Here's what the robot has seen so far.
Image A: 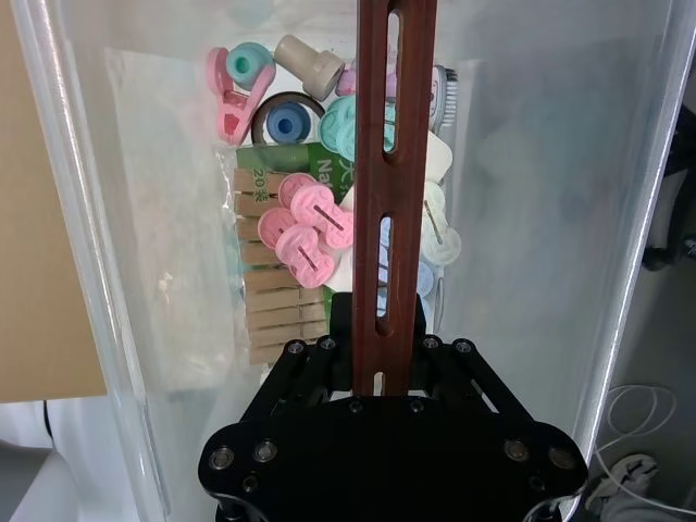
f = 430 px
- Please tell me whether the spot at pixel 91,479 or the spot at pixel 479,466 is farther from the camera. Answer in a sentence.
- It would be the spot at pixel 91,479.
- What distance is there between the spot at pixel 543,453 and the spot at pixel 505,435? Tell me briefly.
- About 0.009 metres, straight-line.
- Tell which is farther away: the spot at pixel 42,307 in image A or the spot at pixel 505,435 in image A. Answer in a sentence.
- The spot at pixel 42,307 in image A sits farther back.
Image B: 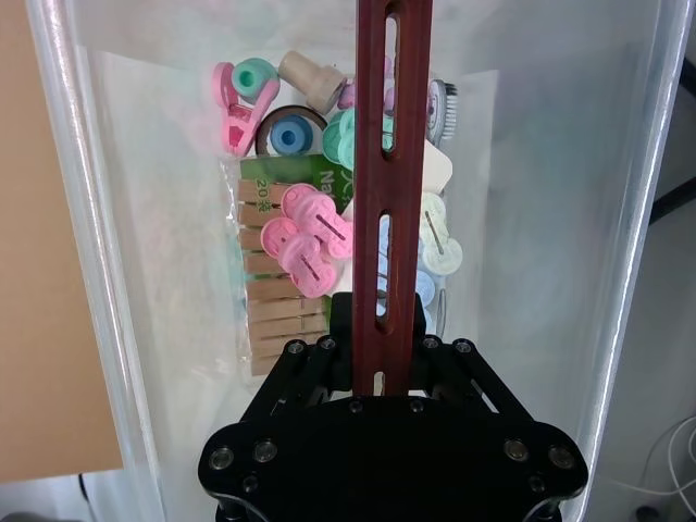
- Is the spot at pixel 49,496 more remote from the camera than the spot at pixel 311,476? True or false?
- True
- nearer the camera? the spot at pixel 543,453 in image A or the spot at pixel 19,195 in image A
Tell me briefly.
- the spot at pixel 543,453 in image A
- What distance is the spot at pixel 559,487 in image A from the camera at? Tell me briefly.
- Somewhere near 0.100 metres.
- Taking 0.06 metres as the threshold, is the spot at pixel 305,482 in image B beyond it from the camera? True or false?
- True
